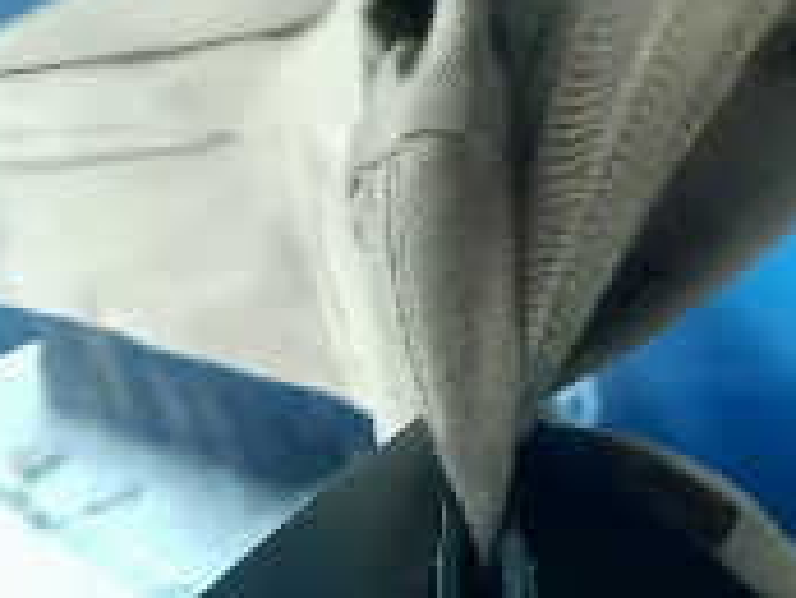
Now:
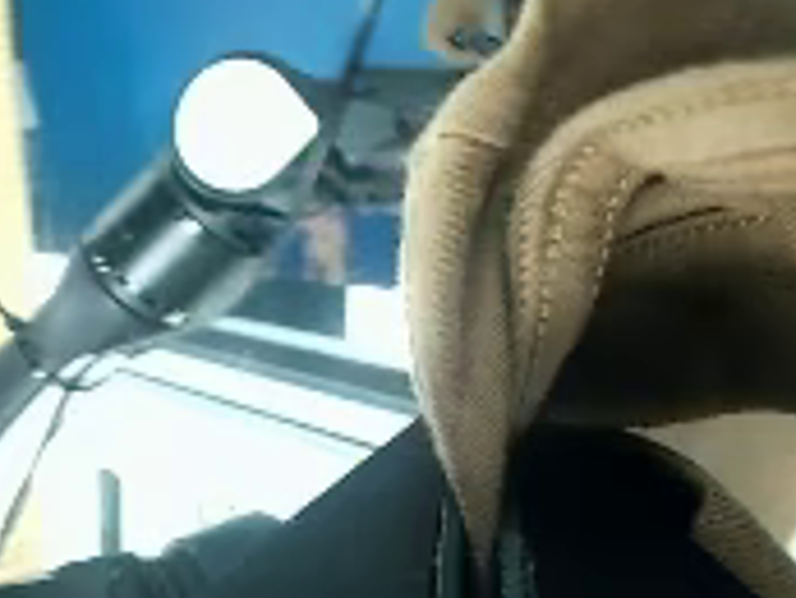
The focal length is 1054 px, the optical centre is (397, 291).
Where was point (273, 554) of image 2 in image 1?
on the gripper
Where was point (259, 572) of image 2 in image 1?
on the gripper
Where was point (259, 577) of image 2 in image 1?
on the gripper
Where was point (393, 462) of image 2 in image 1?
on the gripper
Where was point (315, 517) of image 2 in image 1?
on the gripper
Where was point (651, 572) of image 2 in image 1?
on the gripper
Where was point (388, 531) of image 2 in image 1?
on the gripper
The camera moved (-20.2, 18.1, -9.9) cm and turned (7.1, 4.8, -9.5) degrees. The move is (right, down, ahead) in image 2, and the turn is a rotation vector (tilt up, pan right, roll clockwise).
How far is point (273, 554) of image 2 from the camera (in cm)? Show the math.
In image 1: it moves with the camera, so can't triangulate
Depth ≈ 11.5 cm
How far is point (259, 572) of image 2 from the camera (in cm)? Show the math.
In image 1: it moves with the camera, so can't triangulate
Depth ≈ 11.0 cm
